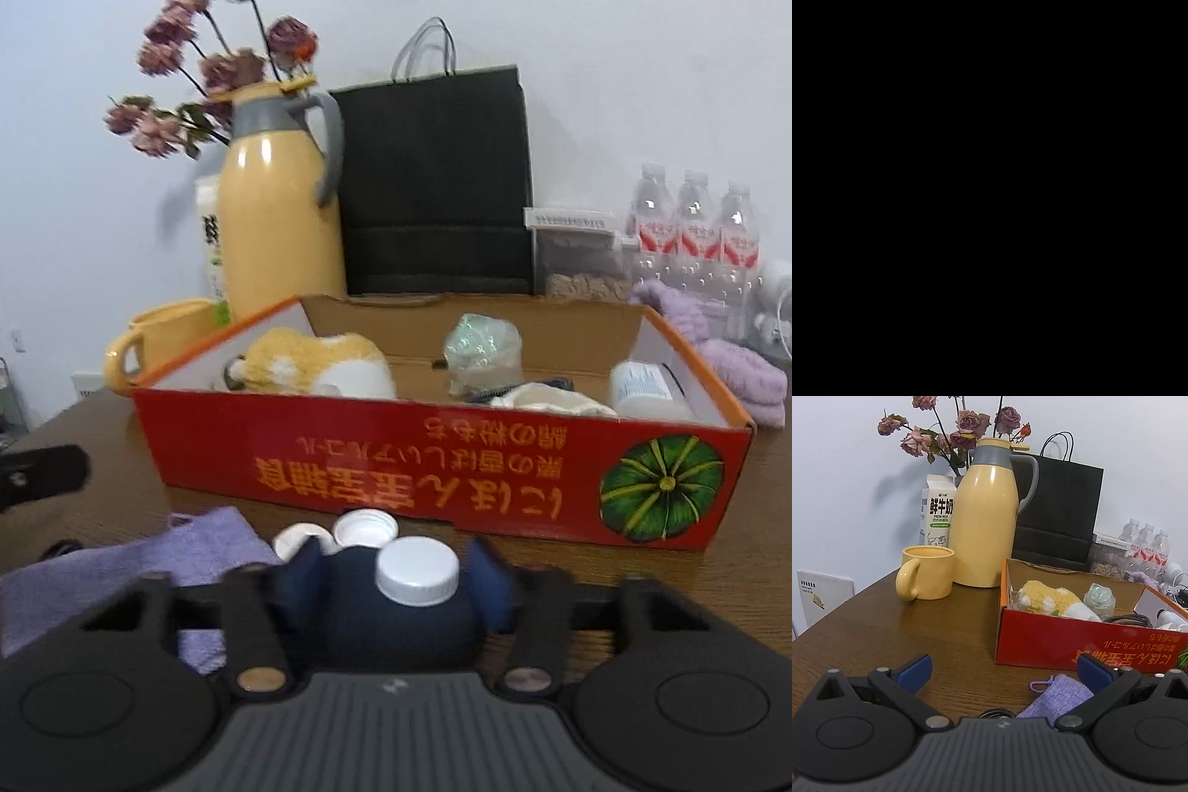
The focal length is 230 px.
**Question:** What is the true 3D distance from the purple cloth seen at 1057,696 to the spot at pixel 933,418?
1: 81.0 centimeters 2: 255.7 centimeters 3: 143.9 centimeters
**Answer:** 1

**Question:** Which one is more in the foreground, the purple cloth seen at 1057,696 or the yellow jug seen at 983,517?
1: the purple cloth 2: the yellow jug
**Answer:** 1

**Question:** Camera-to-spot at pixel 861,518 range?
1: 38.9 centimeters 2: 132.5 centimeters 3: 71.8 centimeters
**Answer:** 3

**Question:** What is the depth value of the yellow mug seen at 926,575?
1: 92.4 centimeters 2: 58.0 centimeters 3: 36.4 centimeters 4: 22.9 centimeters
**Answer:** 3

